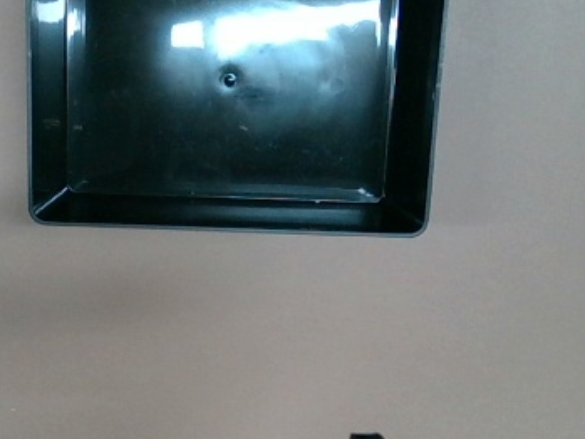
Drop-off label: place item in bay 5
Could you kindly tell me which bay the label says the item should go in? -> Bay 5
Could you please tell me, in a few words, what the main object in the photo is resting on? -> A plain brownish-grey surface
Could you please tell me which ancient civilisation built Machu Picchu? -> Machu Picchu was built by the Inca civilisation.
What's the z-distance of the black box at (x=426, y=74) from the camera? Roughly is fine. Use a full sentence. -> The camera is separated from the black box at (x=426, y=74) by 548 millimetres.
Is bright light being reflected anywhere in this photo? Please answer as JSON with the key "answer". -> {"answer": "yes"}
What's the straight distance from the black box at (x=426, y=74) over to the spot at pixel (x=339, y=144)? Roughly is fine. Use a full sentence. -> The spot at pixel (x=339, y=144) lies at a distance from the black box at (x=426, y=74) of about 107 millimetres.
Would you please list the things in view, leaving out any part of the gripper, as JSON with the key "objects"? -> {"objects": ["black tray", "brownish-grey surface"]}
